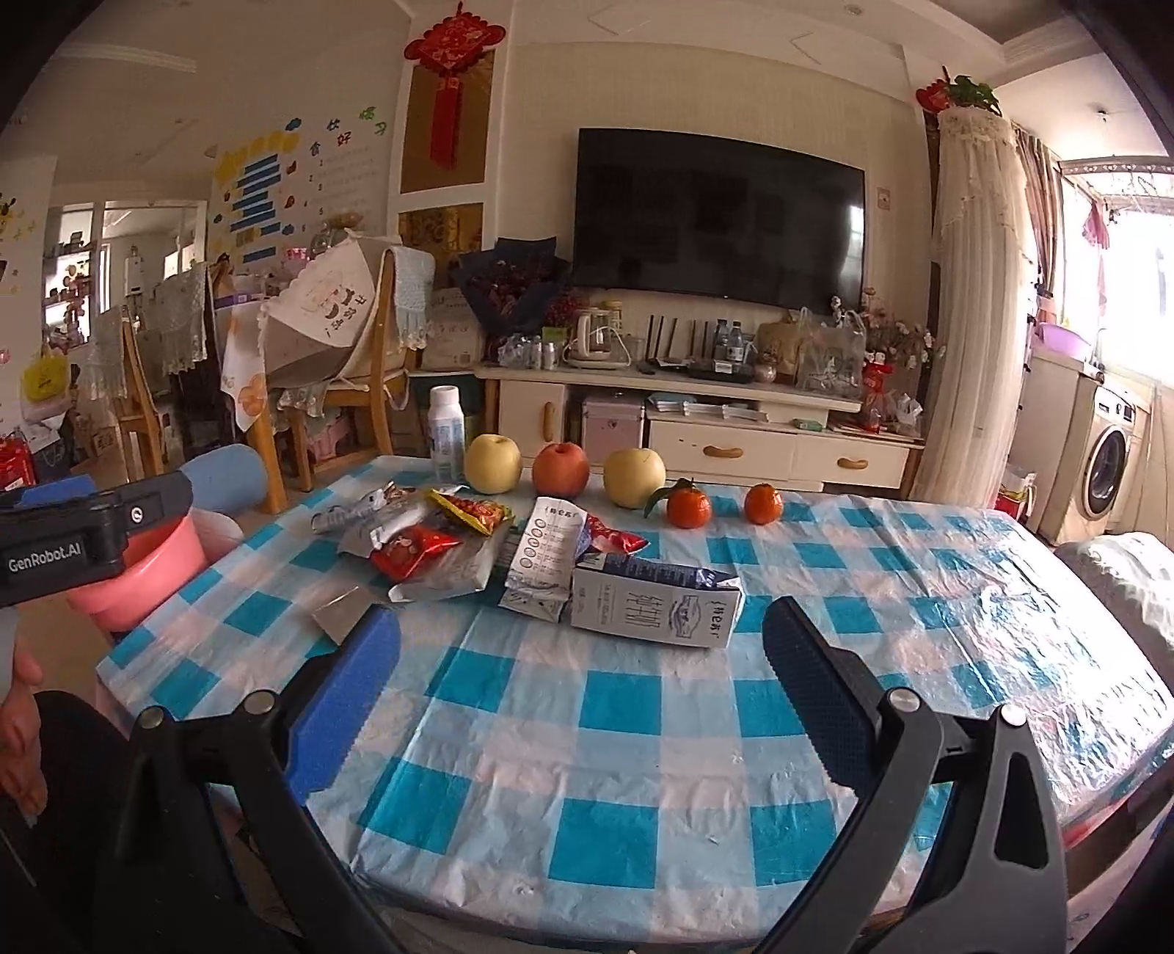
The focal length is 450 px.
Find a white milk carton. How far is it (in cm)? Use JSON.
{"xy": [657, 606], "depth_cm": 33.2}
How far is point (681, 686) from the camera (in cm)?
30.0
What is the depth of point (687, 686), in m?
0.300
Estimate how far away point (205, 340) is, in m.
1.042
